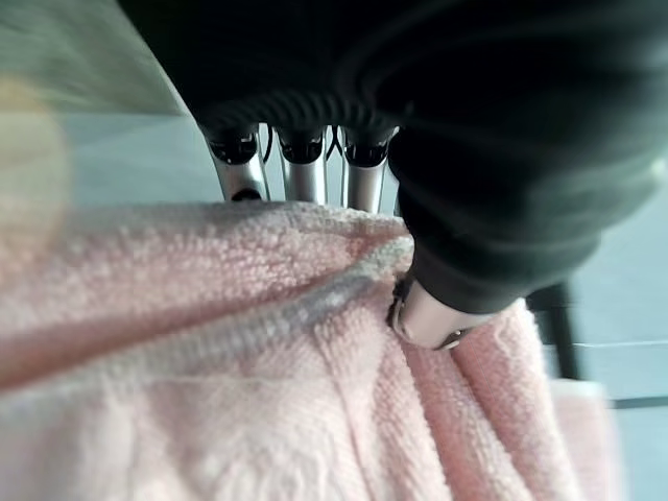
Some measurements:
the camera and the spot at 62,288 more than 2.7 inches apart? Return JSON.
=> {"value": true}
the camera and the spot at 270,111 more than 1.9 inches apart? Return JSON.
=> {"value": true}
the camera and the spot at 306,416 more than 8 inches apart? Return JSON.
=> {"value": false}
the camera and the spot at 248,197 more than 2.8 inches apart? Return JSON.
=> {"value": true}
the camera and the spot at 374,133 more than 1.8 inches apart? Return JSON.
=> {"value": true}
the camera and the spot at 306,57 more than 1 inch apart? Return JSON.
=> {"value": true}
